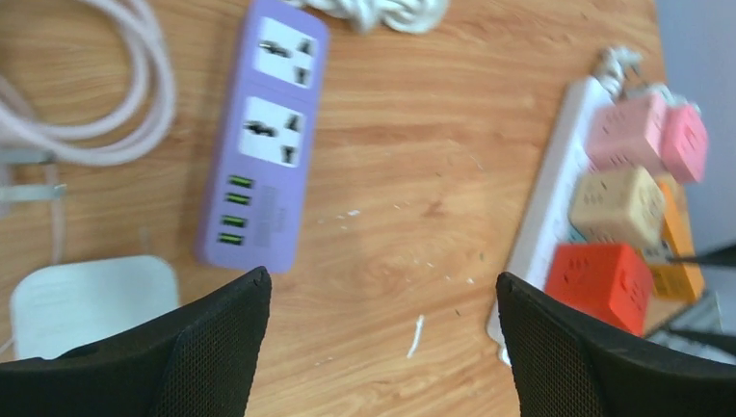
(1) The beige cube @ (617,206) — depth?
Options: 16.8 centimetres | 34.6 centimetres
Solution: 34.6 centimetres
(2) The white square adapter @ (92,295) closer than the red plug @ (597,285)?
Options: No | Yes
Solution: Yes
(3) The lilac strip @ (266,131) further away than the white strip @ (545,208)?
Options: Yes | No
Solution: No
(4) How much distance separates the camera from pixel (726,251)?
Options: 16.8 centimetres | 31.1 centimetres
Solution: 31.1 centimetres
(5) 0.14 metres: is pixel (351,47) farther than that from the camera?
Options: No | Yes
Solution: Yes
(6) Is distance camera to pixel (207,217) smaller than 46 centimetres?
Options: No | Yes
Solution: Yes
